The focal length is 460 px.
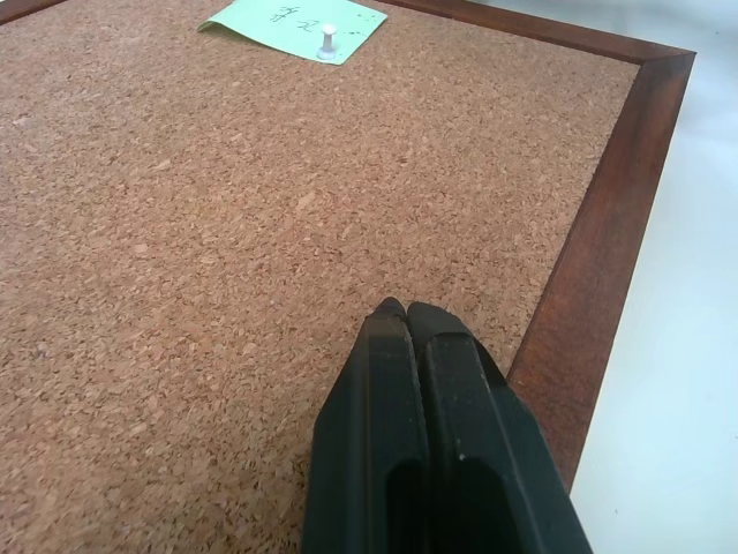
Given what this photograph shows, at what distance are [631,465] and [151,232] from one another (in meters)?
0.13

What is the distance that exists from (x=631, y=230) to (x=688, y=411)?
5.2cm

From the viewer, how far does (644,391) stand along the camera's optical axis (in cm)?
10.4

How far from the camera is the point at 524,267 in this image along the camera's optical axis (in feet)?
0.39

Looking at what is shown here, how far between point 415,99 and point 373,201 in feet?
0.19

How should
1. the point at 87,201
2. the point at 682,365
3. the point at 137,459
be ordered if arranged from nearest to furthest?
the point at 137,459 < the point at 682,365 < the point at 87,201

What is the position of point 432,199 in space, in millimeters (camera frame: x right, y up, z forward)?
(19, 25, 133)

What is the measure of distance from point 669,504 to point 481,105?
0.14 metres

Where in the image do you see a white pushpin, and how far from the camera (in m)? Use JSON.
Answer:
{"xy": [329, 39], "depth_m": 0.187}

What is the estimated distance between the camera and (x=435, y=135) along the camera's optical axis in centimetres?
15.3

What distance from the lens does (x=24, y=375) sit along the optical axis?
0.10 metres

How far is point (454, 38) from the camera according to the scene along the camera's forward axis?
200mm

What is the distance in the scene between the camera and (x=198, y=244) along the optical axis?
120 mm

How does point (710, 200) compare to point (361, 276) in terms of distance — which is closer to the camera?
point (361, 276)

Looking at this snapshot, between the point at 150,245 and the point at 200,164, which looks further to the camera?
the point at 200,164

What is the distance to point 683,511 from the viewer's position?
89 millimetres

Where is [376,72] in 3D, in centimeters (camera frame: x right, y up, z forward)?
(0.4, 8.4, 18.0)

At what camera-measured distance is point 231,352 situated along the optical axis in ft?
0.33
